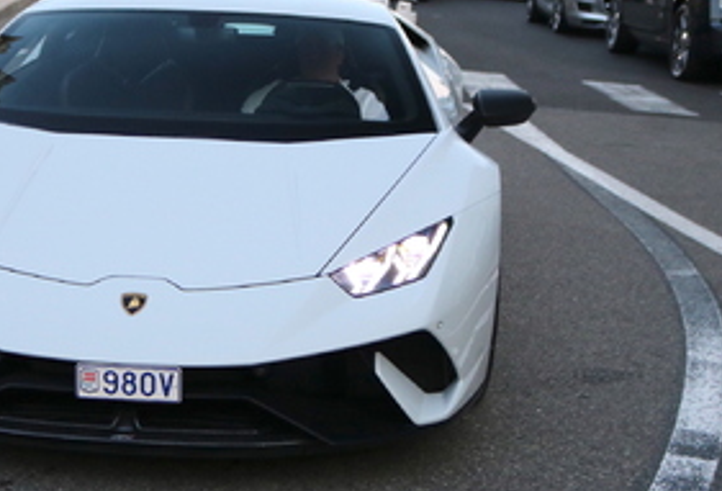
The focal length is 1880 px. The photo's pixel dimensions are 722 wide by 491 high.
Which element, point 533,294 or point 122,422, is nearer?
point 122,422

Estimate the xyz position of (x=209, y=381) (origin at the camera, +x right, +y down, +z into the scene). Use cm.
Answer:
(-41, 37, 512)

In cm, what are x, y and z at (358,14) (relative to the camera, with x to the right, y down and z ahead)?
(-1, -89, 725)

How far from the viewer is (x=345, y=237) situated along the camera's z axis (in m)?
5.52

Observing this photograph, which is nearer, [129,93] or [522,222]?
[129,93]

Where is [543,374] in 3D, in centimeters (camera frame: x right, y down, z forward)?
(66, 46, 689)

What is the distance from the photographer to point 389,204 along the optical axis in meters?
5.74

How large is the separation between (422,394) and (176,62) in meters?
1.93

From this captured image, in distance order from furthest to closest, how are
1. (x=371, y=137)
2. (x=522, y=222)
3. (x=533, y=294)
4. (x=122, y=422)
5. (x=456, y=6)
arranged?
(x=456, y=6) > (x=522, y=222) > (x=533, y=294) > (x=371, y=137) > (x=122, y=422)

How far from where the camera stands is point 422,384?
17.8 ft

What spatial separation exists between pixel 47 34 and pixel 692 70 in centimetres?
1408

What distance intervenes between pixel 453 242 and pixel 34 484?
1428 mm

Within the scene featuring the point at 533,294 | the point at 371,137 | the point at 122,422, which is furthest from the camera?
the point at 533,294

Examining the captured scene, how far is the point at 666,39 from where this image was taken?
21262mm

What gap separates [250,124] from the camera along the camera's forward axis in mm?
6355

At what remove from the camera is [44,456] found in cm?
552

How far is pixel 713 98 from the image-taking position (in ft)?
62.3

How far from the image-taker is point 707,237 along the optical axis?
10.2 meters

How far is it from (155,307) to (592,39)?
23.1 metres

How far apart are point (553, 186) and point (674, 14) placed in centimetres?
933

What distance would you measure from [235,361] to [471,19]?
2731 cm

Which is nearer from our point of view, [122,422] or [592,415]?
[122,422]

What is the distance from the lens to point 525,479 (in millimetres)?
5594
